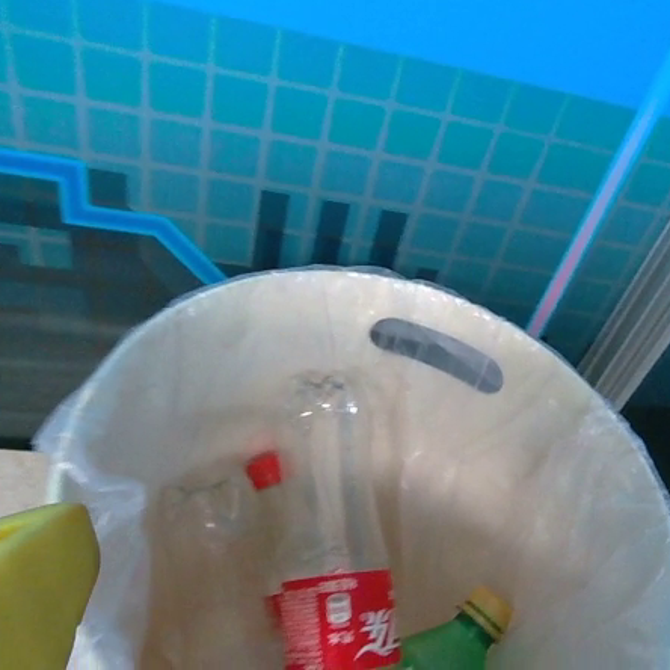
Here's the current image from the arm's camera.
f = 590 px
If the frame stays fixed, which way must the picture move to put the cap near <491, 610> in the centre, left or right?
left
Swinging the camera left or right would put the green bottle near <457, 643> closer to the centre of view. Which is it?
right
